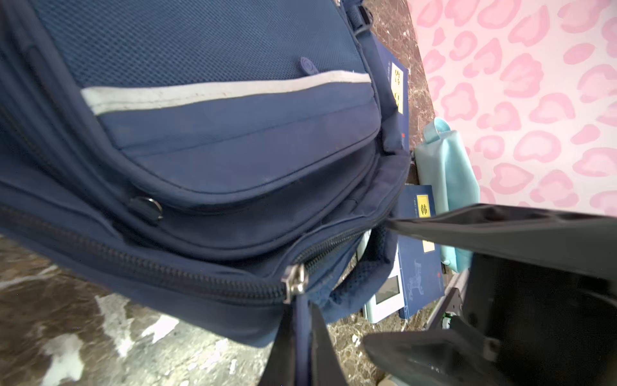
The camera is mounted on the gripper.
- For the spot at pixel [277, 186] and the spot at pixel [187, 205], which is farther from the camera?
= spot at pixel [277, 186]
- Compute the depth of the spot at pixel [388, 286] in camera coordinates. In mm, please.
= 280
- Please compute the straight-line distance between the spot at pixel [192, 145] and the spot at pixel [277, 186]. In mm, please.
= 42
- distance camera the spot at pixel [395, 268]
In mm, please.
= 297
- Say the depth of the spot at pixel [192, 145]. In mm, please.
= 92
